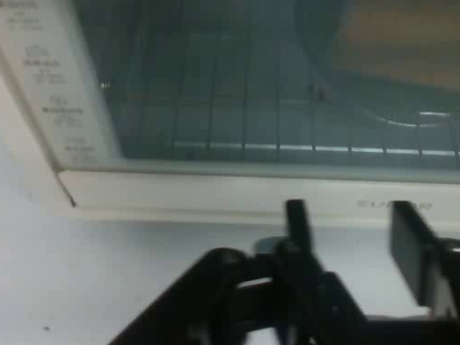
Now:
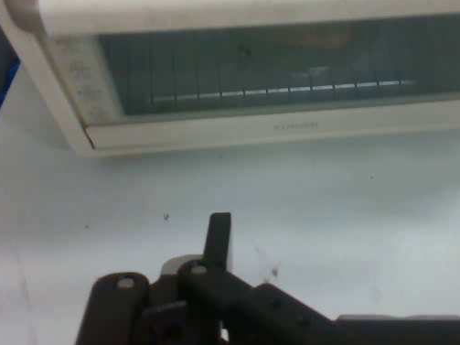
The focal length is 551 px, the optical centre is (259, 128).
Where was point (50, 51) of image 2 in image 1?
out of view
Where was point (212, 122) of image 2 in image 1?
[261, 185]
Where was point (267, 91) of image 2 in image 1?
[350, 149]
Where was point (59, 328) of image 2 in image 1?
out of view
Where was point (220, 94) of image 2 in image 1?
[277, 147]
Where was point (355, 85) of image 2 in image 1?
out of view
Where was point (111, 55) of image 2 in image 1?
[101, 46]
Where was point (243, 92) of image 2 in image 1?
[313, 148]
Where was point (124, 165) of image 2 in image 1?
[122, 237]
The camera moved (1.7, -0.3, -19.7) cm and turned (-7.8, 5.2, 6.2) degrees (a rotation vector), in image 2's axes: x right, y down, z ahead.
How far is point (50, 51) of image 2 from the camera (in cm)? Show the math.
In image 1: out of view, so can't triangulate
Depth ≈ 40.4 cm
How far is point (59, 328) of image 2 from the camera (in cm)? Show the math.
In image 1: out of view, so can't triangulate
Depth ≈ 50.2 cm
